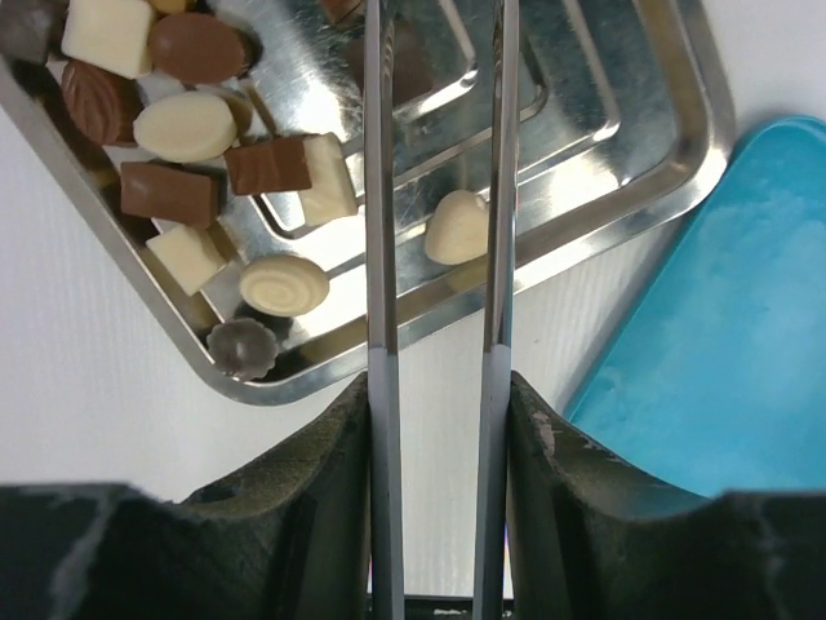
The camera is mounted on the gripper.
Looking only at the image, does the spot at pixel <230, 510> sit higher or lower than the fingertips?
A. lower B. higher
A.

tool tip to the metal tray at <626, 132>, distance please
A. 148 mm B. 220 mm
A.

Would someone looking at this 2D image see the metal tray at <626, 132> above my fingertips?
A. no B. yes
B.

